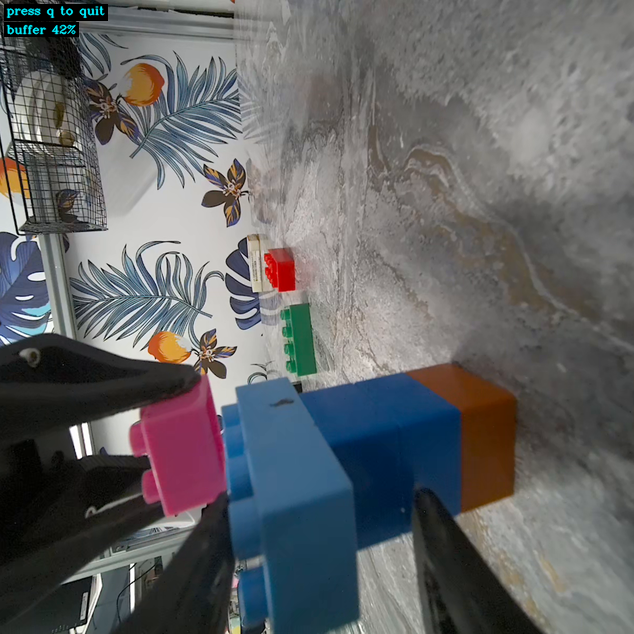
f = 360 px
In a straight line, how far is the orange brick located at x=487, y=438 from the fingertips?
approximately 1.8 inches
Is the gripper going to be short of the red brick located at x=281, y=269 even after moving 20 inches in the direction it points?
no
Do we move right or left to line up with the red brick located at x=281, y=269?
left
